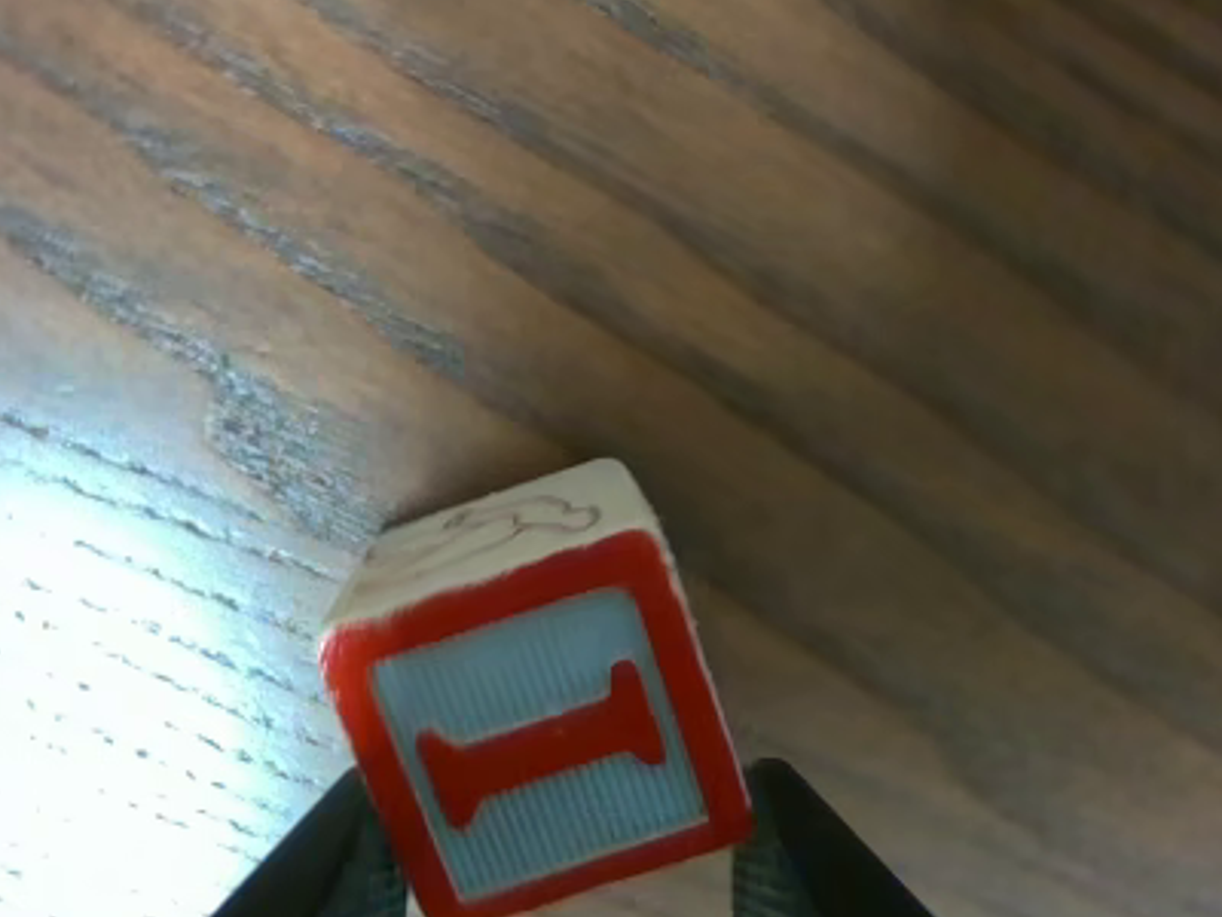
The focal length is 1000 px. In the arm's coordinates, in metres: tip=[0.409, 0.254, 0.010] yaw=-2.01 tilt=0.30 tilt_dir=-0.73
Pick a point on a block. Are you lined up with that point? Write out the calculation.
Block: pixel (517, 680)
Spot straight below the gripper: (550, 842)
Gap right in the picture ≈ -0.004 m
Gap up in the picture ≈ 0.019 m
Picture right, in the arm's axes = (cos(yaw), sin(yaw)) = (cos(-2.01), sin(-2.01)) = (-0.425, -0.905)
Picture up, in the arm's axes = (-sin(yaw), cos(yaw)) = (0.905, -0.425)
Move = gap right × picture right + gap up × picture up = -0.004 × (-0.425, -0.905) + 0.019 × (0.905, -0.425) = (0.019, -0.004) m
Goal = tip + move = (0.409, 0.254) + (0.019, -0.004) = (0.428, 0.250) m
Length of the move = √(0.019² + (-0.004)²) = 0.019 m
Lined up (within 0.02 m)? 0.019 < 0.02, so yes
